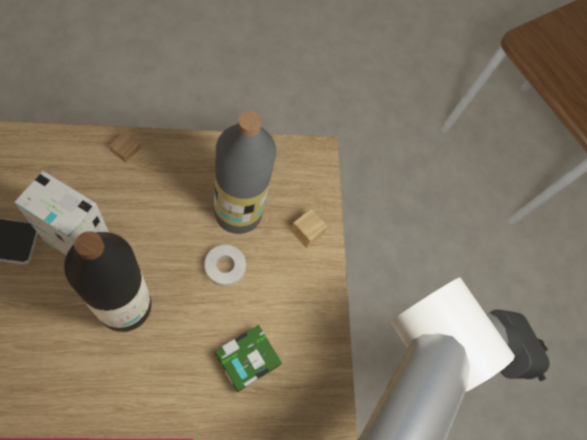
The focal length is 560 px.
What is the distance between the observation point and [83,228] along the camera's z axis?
82.6 cm

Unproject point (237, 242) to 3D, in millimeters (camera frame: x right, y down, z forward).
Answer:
(-100, 41, 1007)

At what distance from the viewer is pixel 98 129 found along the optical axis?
1051 millimetres

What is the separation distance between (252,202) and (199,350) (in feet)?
0.856

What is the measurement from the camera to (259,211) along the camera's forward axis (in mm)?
957

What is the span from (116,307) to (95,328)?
0.573 feet

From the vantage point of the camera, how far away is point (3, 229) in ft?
3.112

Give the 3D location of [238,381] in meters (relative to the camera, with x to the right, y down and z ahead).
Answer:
(-0.087, 0.255, 0.887)

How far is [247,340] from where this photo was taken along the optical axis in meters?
0.913

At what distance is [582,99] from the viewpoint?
146.7 centimetres

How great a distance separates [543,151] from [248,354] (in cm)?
148.0

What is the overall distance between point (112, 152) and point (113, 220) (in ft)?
0.442

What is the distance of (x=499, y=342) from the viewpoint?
678mm

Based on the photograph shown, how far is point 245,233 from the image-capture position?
3.328ft

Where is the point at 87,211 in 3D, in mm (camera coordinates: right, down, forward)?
(-296, -12, 810)

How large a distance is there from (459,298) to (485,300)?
1.110 metres

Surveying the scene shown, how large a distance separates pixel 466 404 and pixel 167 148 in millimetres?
1111

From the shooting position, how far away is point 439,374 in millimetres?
625
